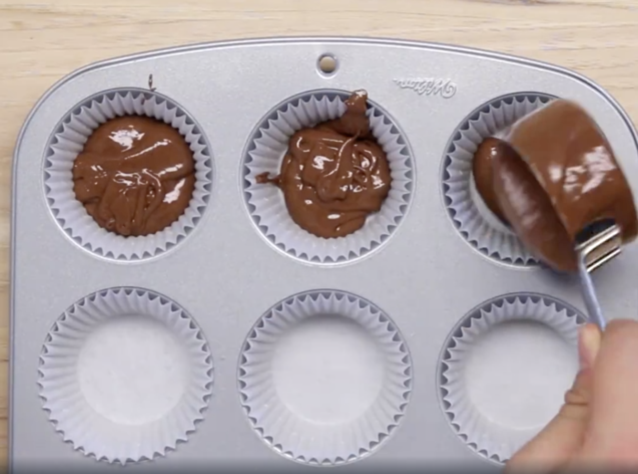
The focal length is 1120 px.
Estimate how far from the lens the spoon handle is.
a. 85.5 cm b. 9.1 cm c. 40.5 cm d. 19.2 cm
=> c
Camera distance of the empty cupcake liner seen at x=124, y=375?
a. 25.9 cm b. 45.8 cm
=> b
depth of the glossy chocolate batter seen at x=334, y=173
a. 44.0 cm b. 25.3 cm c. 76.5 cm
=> a
